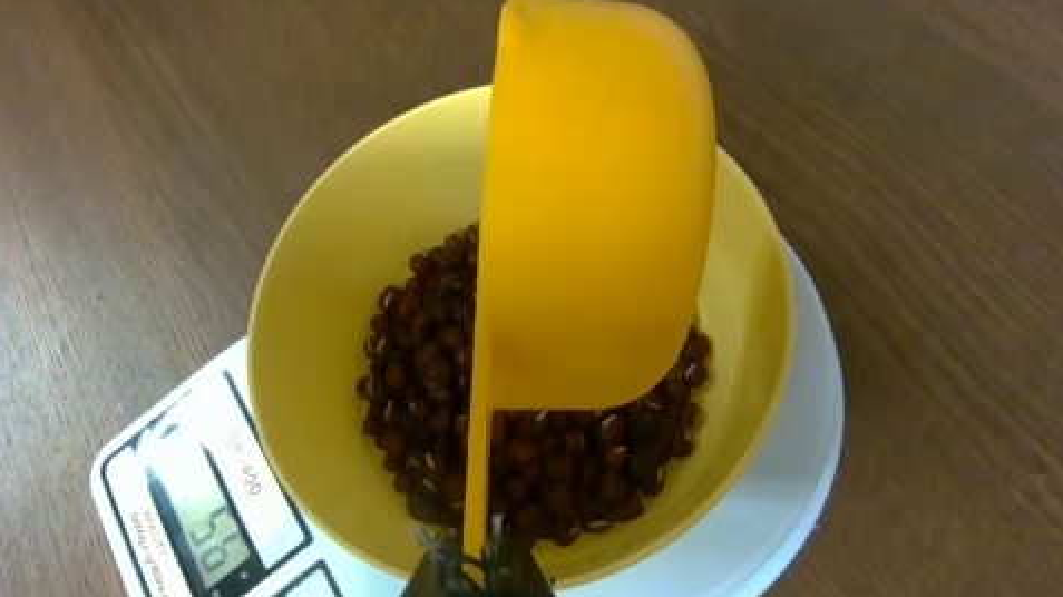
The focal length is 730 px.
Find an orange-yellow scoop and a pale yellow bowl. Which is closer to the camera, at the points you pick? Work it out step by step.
Orange-yellow scoop: at (596, 208), depth ≈ 10.2 cm
Pale yellow bowl: at (393, 194), depth ≈ 19.3 cm
Compare the depths: 10.2 < 19.3
Closer to the camera: orange-yellow scoop
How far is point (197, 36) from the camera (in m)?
0.343
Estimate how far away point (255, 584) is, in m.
0.210
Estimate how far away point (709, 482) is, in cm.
15.0
